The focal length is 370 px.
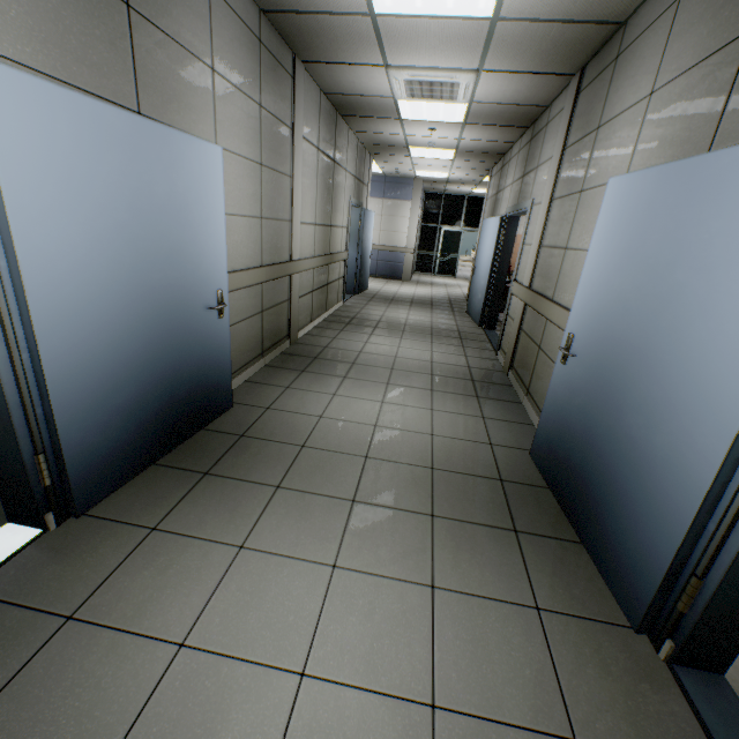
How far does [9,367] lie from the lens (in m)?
1.62

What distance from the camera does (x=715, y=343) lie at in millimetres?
1426

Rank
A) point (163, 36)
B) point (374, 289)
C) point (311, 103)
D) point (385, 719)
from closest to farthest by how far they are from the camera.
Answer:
point (385, 719) → point (163, 36) → point (311, 103) → point (374, 289)

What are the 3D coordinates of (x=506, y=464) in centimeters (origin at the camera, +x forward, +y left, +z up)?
(289, -107, -75)

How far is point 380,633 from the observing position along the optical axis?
1592 mm

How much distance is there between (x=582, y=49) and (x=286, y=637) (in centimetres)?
489

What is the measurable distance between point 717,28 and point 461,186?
39.3ft

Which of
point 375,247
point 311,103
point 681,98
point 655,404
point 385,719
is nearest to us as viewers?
point 385,719

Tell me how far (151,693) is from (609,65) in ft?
16.3

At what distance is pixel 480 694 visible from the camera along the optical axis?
1.41 m

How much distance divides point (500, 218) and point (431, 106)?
7.37ft

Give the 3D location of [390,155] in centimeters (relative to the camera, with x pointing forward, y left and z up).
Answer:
(875, -51, 507)

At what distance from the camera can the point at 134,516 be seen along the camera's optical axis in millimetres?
2061

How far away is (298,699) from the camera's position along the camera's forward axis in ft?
4.41

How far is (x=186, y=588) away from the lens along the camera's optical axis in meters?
1.70

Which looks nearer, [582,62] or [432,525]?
[432,525]

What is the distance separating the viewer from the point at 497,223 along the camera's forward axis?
6.73 metres

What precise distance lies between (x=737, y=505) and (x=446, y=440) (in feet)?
6.35

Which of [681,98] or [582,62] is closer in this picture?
[681,98]

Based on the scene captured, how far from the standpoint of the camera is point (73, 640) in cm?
146

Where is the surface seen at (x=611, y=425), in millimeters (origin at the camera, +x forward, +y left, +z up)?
(1998, -1308, -303)

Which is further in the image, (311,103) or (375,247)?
(375,247)

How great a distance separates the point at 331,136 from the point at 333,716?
6.63 metres
